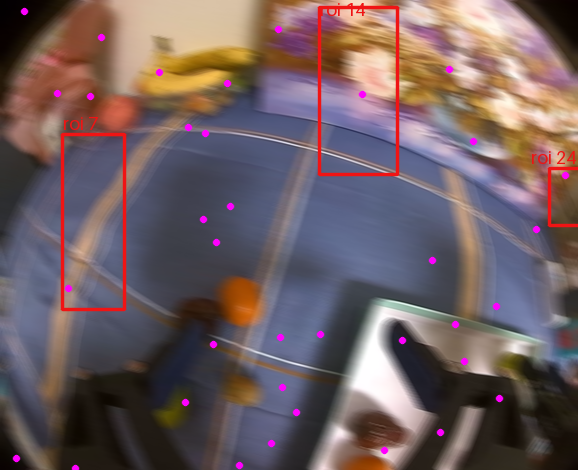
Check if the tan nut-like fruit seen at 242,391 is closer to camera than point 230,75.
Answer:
Yes
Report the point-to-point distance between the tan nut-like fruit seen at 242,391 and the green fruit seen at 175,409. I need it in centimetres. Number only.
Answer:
5.5
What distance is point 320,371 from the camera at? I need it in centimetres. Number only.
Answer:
15.5
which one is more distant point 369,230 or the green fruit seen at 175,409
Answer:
point 369,230
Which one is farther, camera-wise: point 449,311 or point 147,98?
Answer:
point 147,98
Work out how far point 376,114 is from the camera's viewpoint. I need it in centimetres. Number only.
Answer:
23.9
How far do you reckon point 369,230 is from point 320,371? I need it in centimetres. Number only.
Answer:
13.4
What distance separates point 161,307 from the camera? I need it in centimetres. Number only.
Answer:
16.6
